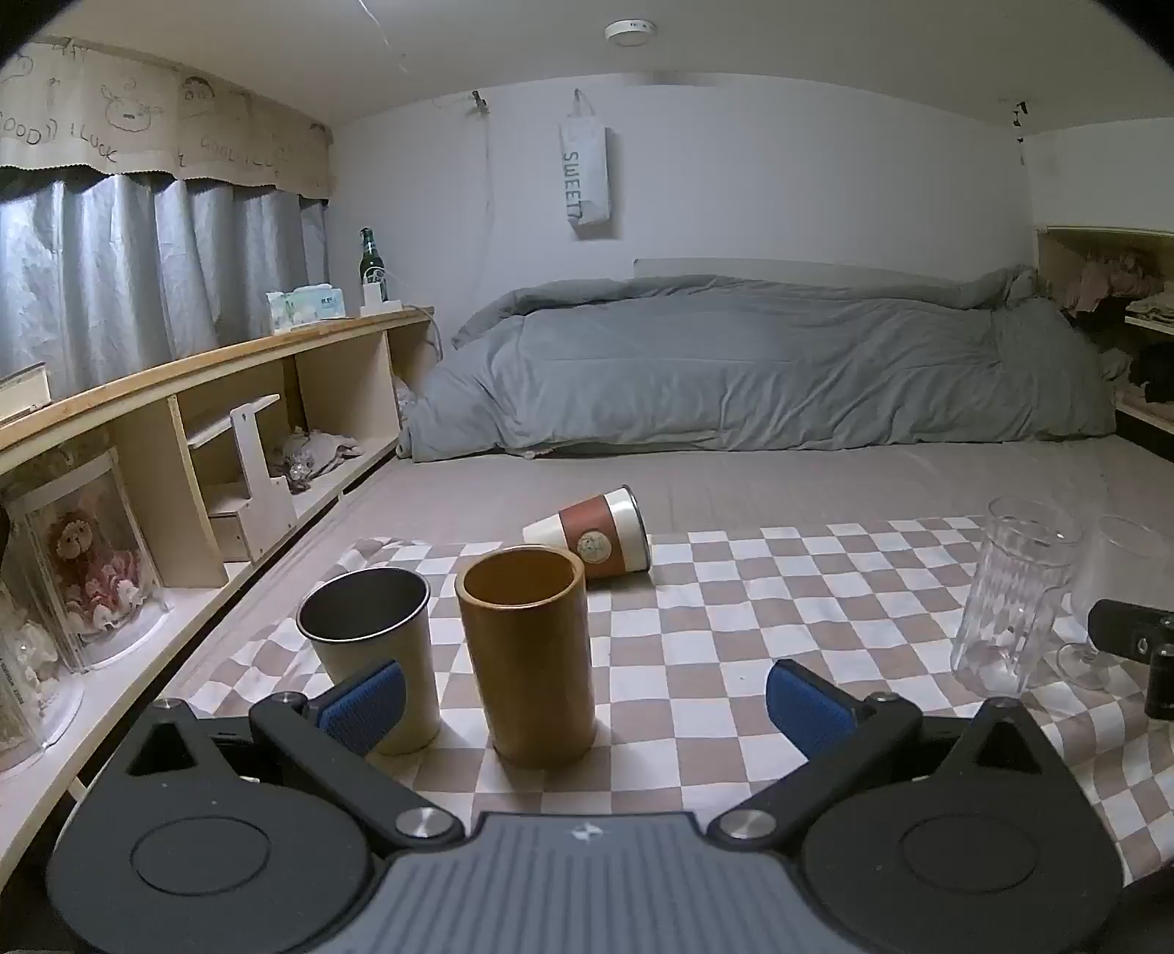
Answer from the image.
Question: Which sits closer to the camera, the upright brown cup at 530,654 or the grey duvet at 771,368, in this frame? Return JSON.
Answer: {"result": "upright brown cup"}

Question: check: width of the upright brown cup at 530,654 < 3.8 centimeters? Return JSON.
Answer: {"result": false}

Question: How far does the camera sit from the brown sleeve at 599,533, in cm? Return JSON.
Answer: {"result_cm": 47.6}

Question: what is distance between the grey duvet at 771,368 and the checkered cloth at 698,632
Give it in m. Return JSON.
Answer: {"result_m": 0.848}

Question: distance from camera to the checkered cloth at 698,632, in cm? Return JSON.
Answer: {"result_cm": 42.2}

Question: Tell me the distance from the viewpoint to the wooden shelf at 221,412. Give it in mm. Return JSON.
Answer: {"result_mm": 639}

